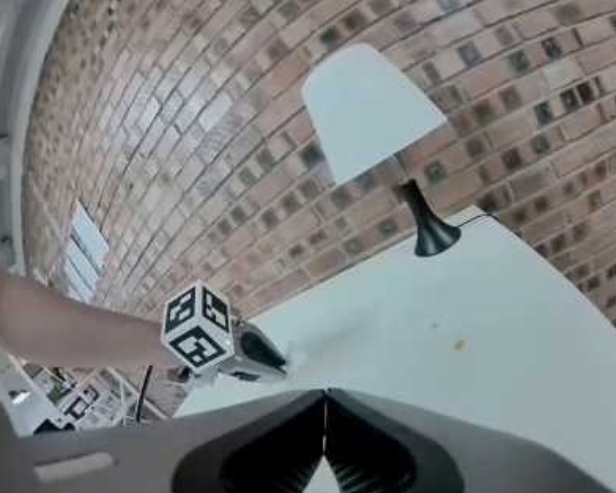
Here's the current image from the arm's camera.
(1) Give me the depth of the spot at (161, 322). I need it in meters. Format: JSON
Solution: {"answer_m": 1.018}
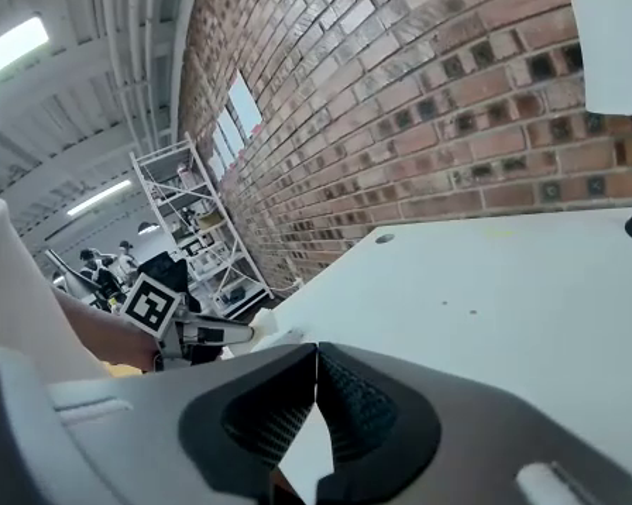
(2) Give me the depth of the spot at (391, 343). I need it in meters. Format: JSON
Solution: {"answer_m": 0.276}
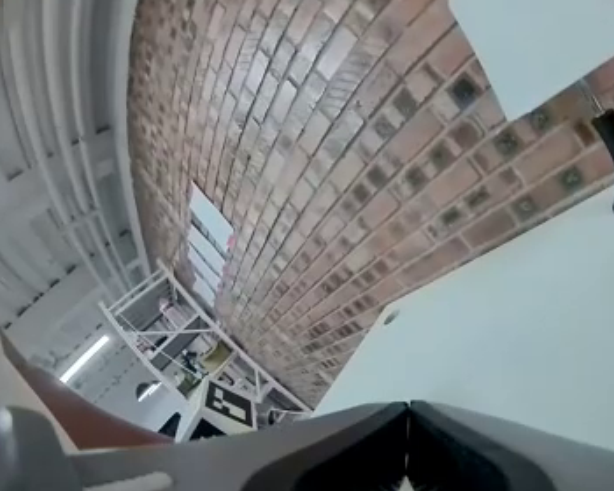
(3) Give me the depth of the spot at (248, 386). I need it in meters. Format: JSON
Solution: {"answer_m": 2.414}
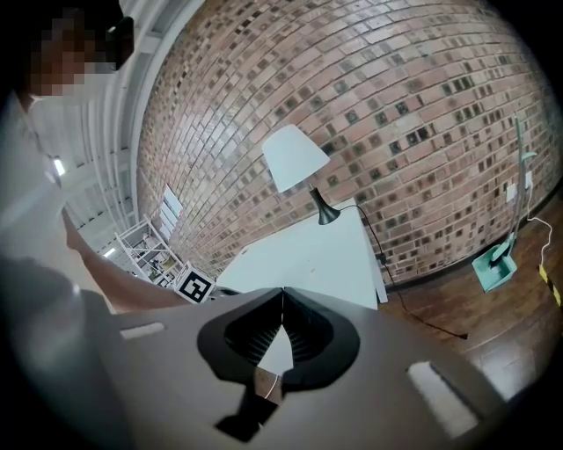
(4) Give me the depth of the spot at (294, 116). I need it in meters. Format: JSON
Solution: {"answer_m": 0.454}
